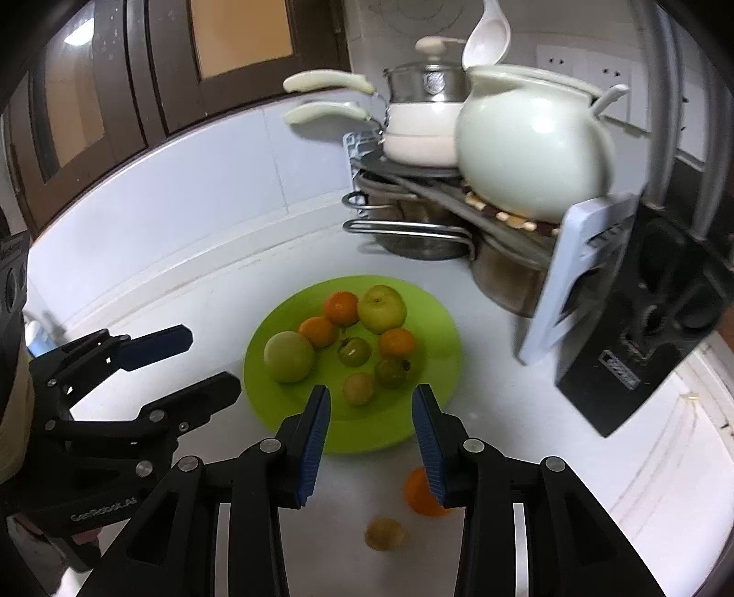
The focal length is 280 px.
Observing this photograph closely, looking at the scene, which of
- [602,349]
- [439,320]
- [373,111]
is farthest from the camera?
[373,111]

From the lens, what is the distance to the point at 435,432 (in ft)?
0.281

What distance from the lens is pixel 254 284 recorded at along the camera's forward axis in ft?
1.337

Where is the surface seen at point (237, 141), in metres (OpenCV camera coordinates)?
(-0.212, -0.276, 0.351)

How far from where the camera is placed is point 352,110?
1.059 ft

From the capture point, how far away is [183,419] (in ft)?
0.310

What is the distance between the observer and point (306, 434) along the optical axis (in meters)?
0.084

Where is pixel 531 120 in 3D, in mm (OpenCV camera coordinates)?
(113, -136, 139)

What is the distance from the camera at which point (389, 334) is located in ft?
0.866

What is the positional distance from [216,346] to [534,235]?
1.209 ft

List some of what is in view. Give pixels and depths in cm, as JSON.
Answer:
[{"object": "lime-green plate", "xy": [441, 331], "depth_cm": 28.0}, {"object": "small brown fruit", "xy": [384, 534], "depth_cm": 14.8}]

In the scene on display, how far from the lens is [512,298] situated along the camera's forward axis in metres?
0.295

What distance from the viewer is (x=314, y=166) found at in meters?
0.436

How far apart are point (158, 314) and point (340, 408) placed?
1.244 feet

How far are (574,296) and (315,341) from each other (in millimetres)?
294

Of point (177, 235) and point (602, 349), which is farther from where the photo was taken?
point (177, 235)

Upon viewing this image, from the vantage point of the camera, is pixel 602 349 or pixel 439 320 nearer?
pixel 602 349
